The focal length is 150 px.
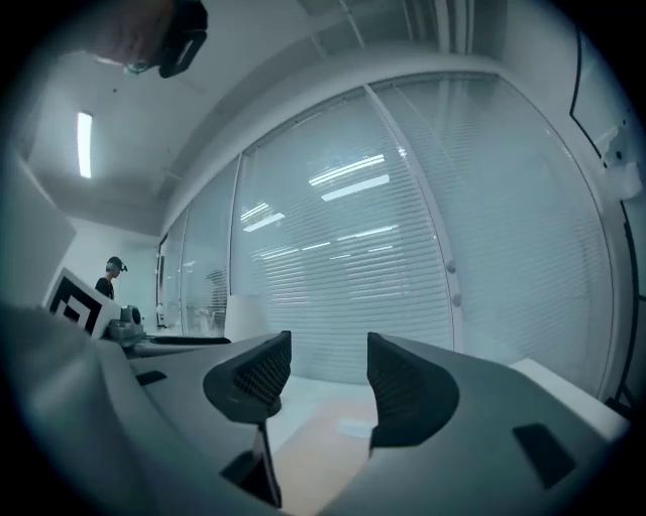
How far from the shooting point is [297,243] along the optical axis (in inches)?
27.73

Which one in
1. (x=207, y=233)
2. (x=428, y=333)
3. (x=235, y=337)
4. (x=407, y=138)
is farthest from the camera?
(x=207, y=233)

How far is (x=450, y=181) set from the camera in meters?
0.44

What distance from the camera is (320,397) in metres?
0.41

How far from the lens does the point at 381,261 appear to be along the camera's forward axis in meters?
0.54

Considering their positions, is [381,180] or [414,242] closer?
[414,242]

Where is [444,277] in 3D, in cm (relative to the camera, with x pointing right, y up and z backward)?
(40.4, -7.0, -42.7)

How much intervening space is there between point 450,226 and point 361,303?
0.42 meters

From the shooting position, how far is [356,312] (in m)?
0.54

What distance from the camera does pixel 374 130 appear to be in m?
0.62

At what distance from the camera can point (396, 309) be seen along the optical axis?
1.596 feet

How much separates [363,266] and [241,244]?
74.1cm

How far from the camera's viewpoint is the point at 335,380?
51.7 centimetres

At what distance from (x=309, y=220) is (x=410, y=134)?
634mm

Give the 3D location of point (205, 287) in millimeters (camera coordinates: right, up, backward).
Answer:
(-939, -247, -1024)

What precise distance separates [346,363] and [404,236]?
531mm

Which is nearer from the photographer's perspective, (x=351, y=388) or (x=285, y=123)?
(x=351, y=388)
